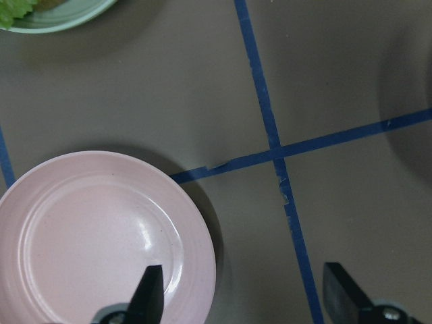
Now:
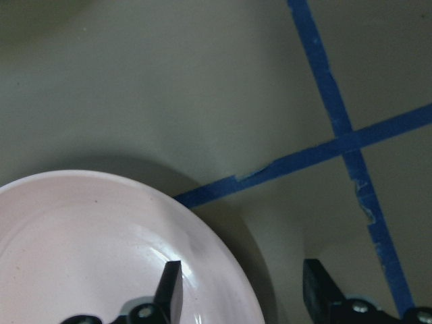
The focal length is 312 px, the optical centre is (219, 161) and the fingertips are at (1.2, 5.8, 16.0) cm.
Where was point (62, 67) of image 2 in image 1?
[99, 83]
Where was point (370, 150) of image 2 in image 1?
[289, 159]
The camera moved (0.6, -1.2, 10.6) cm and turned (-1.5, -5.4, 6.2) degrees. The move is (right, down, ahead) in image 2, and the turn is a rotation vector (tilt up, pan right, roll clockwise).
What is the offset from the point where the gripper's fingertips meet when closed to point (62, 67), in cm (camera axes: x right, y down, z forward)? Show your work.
Same point in image 1: (99, 83)
Lens distortion: small
Without the rotation = (99, 83) rotated by (1.5, 5.4, -6.2) degrees = (123, 88)
Parallax in x = 123 - 62 = 61 px
Pixels from centre = 123 - 219 = -96 px
Depth = (focal length * move right - pixels from centre * move ahead) / parallax = (312 * 0.6 - (-96) * 10.6) / 61 = (187.2 - (-1017.6)) / 61 = 1204.8 / 61 = 19.8 cm
Right of the camera = (x - centre x) * depth / focal length = (62 - 219) * 19.8 / 312 = -10.0 cm
Down from the camera = (y - centre y) * depth / focal length = (67 - 161) * 19.8 / 312 = -6.0 cm
From the fingertips = (right, down, depth) - fingertips = (-10.0, -6.0, 19.8) - (1.2, 5.8, 16.0) = (-11.2, -11.8, 3.8) cm
Between the fingers? no
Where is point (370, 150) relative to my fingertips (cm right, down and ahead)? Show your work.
Same point in image 1: (289, 159)
Lens distortion: small
Without the rotation = (289, 159) rotated by (1.5, 5.4, -6.2) degrees = (320, 141)
Parallax in x = 320 - 370 = -50 px
Pixels from centre = 320 - 219 = 101 px
Depth = (focal length * move right - pixels from centre * move ahead) / parallax = (312 * 0.6 - 101 * 10.6) / (-50) = (187.2 - 1070.6) / (-50) = -883.4 / (-50) = 17.7 cm
Right of the camera = (x - centre x) * depth / focal length = (370 - 219) * 17.7 / 312 = 8.6 cm
Down from the camera = (y - centre y) * depth / focal length = (150 - 161) * 17.7 / 312 = -0.6 cm
From the fingertips = (right, down, depth) - fingertips = (8.6, -0.6, 17.7) - (1.2, 5.8, 16.0) = (7.4, -6.4, 1.7) cm
Between the fingers? no
